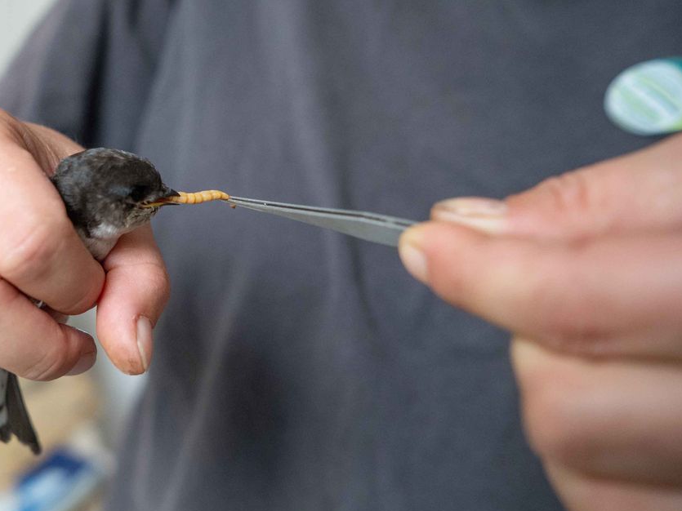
- range to the metal tweezers: 163 millimetres
- the metal tweezers at column 335, row 219 / the small bird at column 98, row 224 distance: 67 millimetres
